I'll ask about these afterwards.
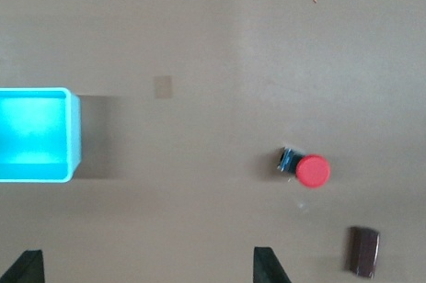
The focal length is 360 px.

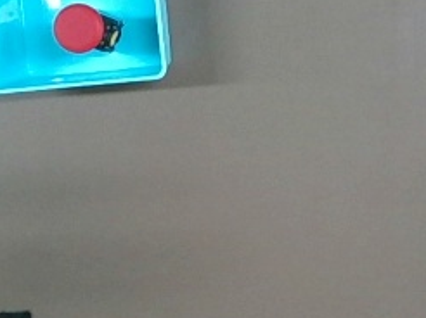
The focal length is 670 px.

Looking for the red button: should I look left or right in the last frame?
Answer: Left
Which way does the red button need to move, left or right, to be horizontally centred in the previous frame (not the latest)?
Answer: Left
